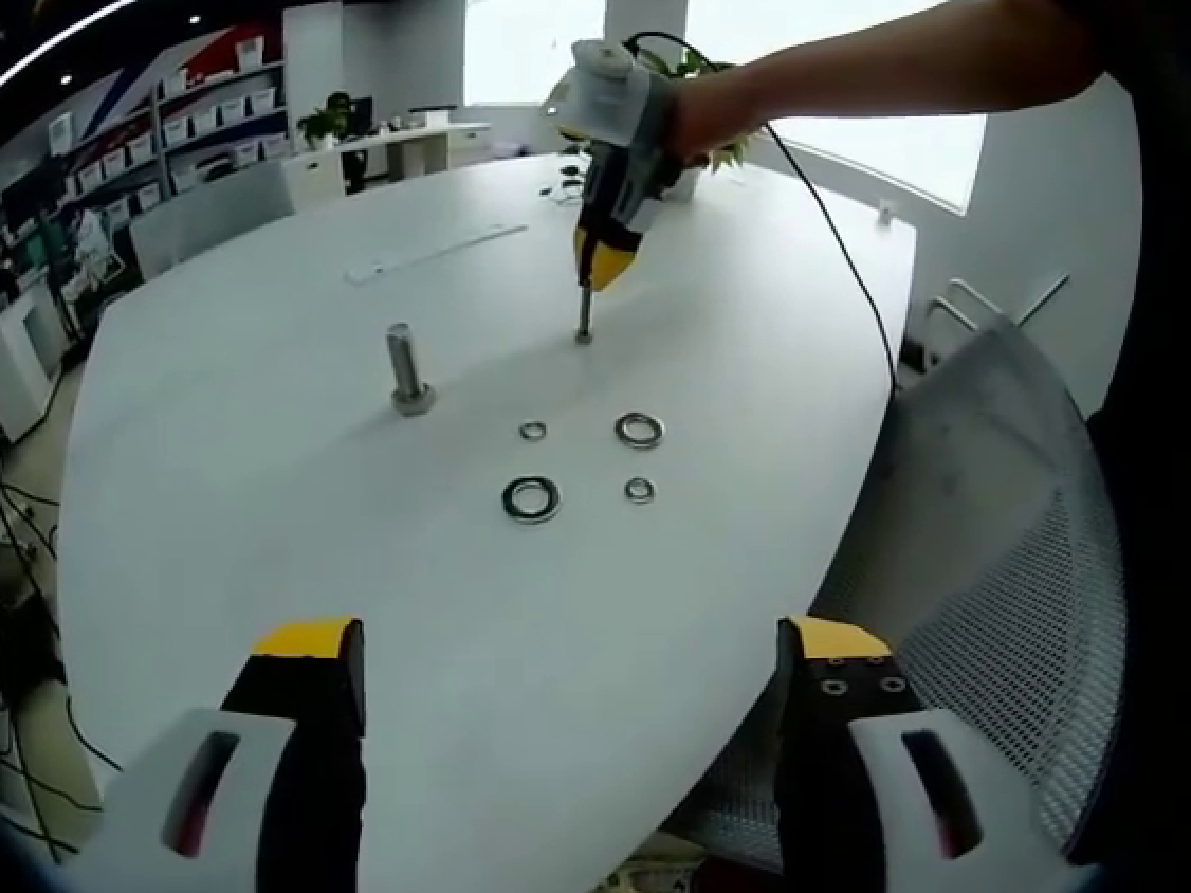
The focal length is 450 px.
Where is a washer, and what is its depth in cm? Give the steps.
Location: (517, 485)
Opposite edges: (502, 500), (559, 500)
Size in the image = 559 - 502 = 57 px
Actual size ≈ 3.4 cm
Depth = focal length · actual size / size in the image = 450 · 3.4 / 57 = 26.8 cm
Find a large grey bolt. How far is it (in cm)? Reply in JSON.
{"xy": [413, 398], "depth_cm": 31.9}
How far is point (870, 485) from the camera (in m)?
0.293
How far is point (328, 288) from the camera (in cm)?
50.0
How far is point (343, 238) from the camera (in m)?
0.659
